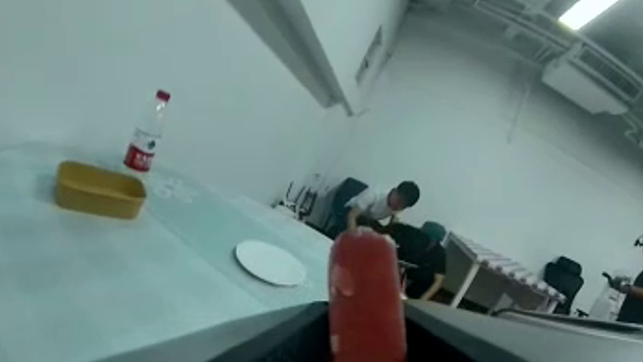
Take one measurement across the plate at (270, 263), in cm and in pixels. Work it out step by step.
Real span ≈ 16.5 cm
Opposite edges: (235, 246), (306, 282)
Span in pixels = sqrt((306 - 235)^2 + (282 - 246)^2) = 80 px
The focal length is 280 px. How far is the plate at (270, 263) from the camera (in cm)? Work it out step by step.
Distance from the camera = focal length * real span / span in pixels = 280 * 16.5 / 80 = 57.8 cm
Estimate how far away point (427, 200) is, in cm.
302.2
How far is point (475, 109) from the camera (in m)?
3.03
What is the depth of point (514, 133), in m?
2.99
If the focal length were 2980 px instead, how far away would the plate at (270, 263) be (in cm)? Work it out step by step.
Distance from the camera = focal length * real span / span in pixels = 2980 * 16.5 / 80 = 614.6 cm
